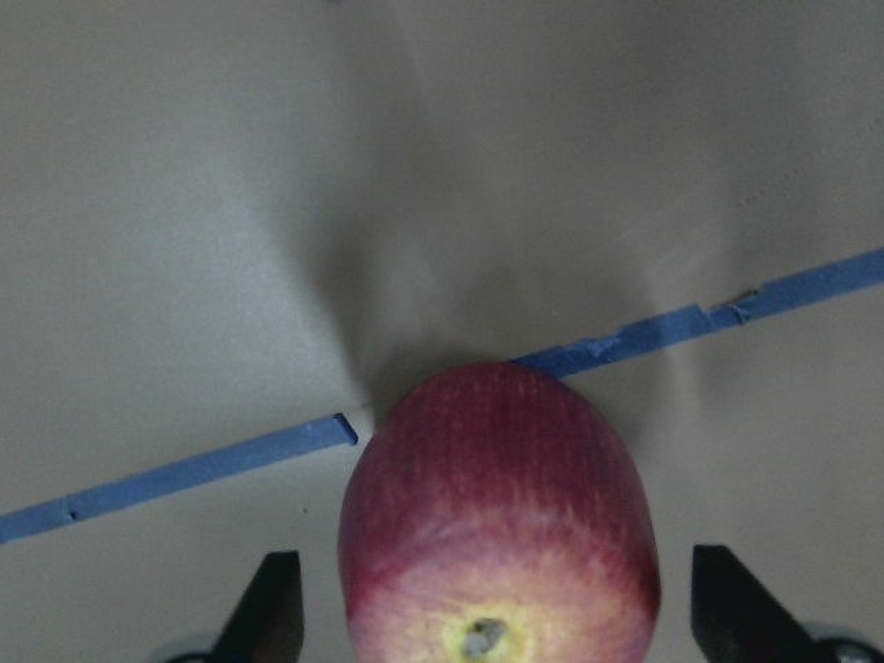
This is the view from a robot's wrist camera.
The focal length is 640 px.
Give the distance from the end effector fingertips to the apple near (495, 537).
around 4.8 centimeters
